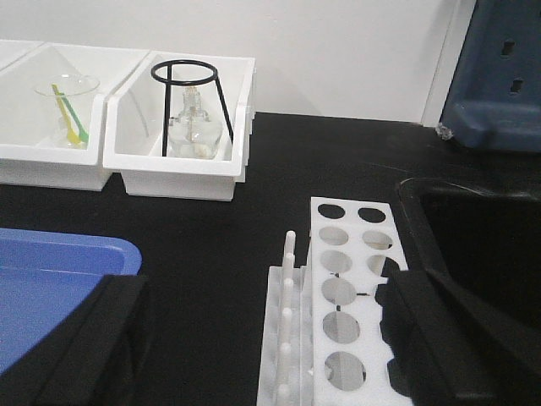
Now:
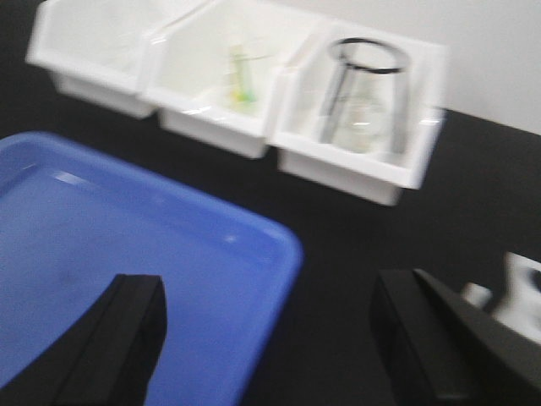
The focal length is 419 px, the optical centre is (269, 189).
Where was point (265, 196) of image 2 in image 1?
[113, 220]
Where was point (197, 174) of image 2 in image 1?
[37, 217]
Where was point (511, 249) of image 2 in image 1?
hidden
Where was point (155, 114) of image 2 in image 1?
out of view
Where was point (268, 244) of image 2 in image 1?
[116, 258]
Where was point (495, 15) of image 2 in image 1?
[287, 26]
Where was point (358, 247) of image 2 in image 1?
[210, 240]
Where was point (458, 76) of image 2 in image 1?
[276, 83]
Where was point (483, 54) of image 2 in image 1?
[289, 60]
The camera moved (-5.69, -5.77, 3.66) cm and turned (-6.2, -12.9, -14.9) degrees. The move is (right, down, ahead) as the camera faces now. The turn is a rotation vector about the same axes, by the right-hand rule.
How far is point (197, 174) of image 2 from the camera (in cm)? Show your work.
Same point in image 1: (37, 217)
Lens distortion: small
With the camera's turn undone = (37, 217) rotated by (6.2, 12.9, 14.9) degrees = (153, 128)
Shift in y = 128 - 174 = -46 px
Pixels from centre = 128 - 189 = -61 px
Depth = (focal length * move down - pixels from centre * move ahead) / shift = (419 * (-5.77) - (-61) * 3.66) / (-46) = (-2417.63 - (-223.26)) / (-46) = -2194.37 / (-46) = 47.7 cm
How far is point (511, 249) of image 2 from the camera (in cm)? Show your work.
Same point in image 1: hidden, so can't triangulate
Depth by eye: about 45.2 cm
